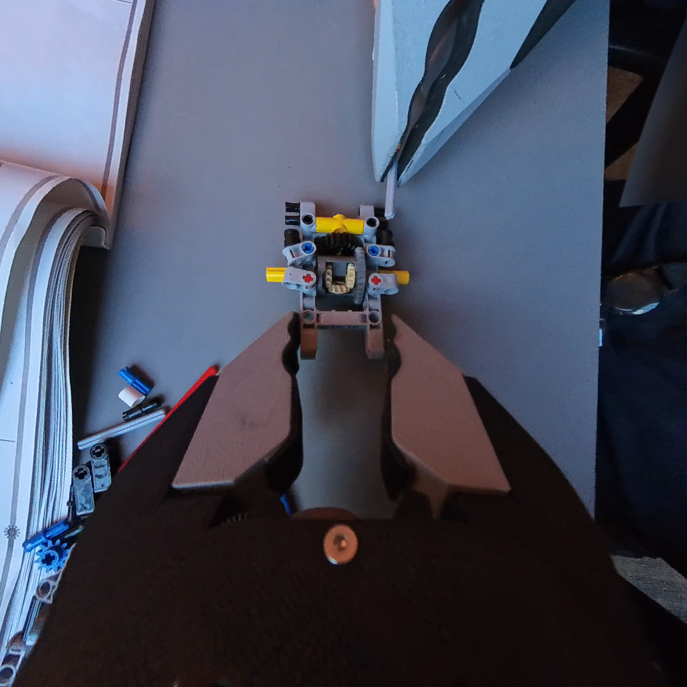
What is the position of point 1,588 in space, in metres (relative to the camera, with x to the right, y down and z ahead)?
(-0.148, 0.106, 0.125)

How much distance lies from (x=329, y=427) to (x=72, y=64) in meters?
0.234

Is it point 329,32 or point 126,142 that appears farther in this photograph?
point 329,32

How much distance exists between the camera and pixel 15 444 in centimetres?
12.3

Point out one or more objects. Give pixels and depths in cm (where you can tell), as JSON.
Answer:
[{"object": "red axle", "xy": [178, 405]}, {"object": "grey table", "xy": [223, 186], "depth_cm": 16.1}, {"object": "small grey brick assembly", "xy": [338, 267], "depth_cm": 14.3}]

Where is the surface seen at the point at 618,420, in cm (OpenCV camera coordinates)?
(19.7, 5.5, 20.7)

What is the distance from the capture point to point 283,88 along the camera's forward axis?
17.2 cm

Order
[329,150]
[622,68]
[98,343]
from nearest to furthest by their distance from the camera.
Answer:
1. [98,343]
2. [329,150]
3. [622,68]

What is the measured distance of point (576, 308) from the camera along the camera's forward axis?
18.1 centimetres

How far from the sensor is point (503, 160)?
18.6 cm

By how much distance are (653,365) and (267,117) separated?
0.934 feet

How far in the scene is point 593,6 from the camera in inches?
8.20

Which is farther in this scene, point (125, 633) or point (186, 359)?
point (186, 359)

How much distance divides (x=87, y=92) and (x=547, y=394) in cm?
30.4

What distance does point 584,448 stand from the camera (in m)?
0.171

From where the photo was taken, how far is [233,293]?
0.155m

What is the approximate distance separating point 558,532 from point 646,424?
0.215 meters

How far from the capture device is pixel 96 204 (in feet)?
0.463
